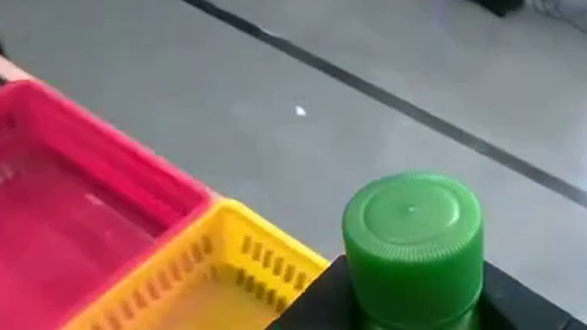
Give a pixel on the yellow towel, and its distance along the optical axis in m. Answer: I don't see any yellow towel in this image.
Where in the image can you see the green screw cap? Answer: 414,227
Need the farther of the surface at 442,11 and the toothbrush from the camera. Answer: This image doesn't seem to have a toothbrush in it.
